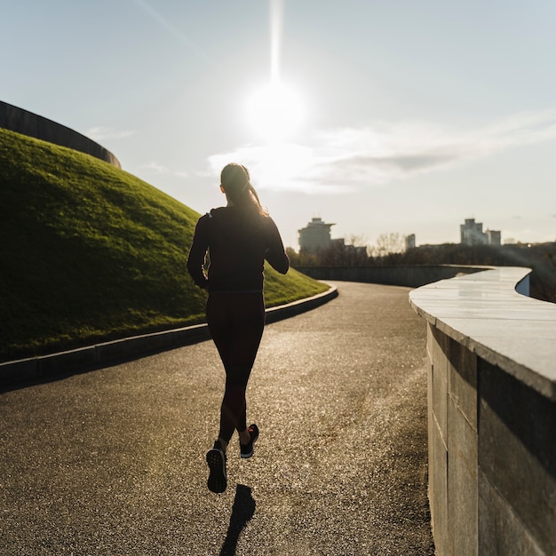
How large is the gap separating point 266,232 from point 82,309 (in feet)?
26.4

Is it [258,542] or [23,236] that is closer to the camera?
[258,542]

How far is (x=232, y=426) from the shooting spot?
147 inches

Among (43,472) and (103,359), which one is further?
(103,359)

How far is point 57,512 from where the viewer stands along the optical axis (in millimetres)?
3396

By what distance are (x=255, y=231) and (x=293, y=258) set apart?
1751 inches

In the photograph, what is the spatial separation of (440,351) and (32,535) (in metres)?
2.60

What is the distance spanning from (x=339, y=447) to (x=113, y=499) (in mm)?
1865

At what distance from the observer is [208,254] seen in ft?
14.3

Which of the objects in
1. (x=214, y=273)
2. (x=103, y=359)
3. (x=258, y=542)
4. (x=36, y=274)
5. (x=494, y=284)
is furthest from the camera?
(x=36, y=274)

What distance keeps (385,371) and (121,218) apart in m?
12.4

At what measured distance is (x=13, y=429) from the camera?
5164 mm

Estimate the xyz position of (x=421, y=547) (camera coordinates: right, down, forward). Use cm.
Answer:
(79, 149, 294)

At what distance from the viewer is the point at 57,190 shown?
54.6 feet

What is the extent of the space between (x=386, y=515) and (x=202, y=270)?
206cm

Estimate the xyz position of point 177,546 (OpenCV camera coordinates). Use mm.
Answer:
(-564, 1502, 2967)

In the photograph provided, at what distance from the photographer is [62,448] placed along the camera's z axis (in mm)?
4570

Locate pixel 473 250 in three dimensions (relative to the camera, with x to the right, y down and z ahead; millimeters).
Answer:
(14714, -2102, 39875)

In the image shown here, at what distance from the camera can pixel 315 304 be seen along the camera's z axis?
706 inches

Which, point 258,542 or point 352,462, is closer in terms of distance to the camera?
point 258,542

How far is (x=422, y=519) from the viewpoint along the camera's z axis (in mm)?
3264

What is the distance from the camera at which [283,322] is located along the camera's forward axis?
44.3 feet

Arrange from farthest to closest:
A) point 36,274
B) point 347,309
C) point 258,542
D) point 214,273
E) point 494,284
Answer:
point 347,309
point 36,274
point 494,284
point 214,273
point 258,542
